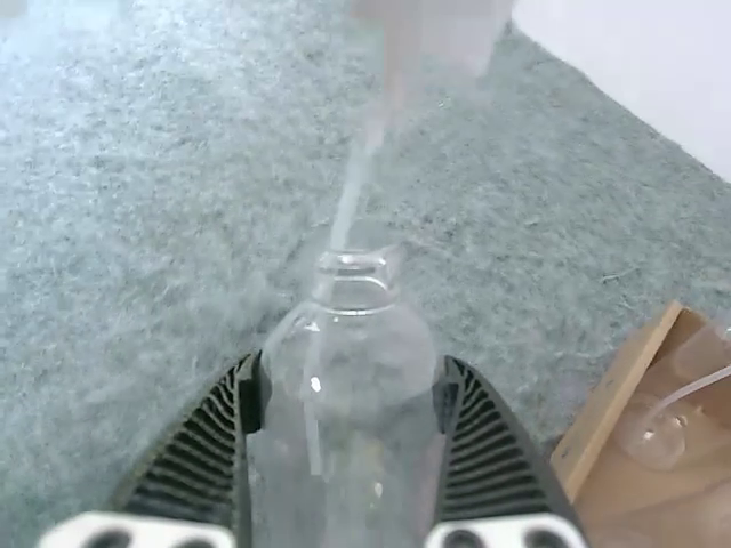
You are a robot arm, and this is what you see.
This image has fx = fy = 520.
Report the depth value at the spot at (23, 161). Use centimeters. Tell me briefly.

About 31.5 cm.

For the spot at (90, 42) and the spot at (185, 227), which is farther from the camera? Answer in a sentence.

I think the spot at (90, 42).

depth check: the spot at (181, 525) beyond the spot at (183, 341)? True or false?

False

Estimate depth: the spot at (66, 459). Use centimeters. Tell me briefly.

Somewhere near 22.6 cm.

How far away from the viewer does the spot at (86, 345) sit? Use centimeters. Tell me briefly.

25.8 cm from the camera.

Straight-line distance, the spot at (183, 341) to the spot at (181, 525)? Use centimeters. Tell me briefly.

About 19.6 cm, straight-line.

